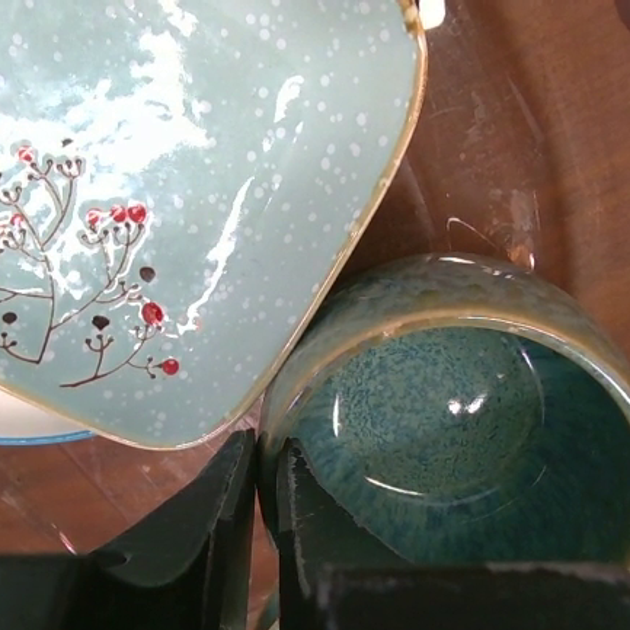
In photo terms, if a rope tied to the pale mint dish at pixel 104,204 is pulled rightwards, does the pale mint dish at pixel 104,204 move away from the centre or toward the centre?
toward the centre
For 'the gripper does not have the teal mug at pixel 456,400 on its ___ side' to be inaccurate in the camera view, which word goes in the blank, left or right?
right
